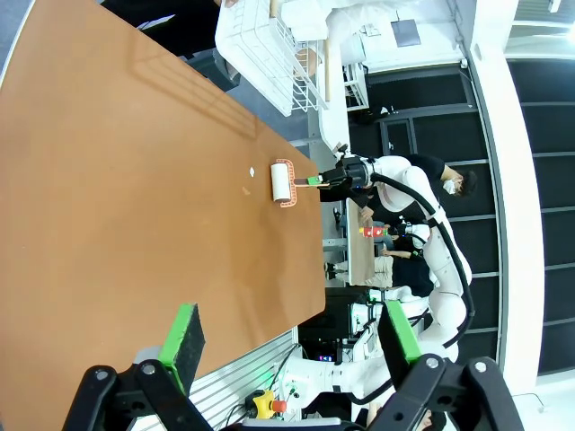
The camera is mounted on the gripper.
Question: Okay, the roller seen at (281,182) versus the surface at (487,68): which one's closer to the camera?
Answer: The nearer one is the roller seen at (281,182).

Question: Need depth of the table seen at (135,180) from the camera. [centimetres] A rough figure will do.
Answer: The depth is 45 centimetres.

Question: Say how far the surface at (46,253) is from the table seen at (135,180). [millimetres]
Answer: roughly 184 millimetres

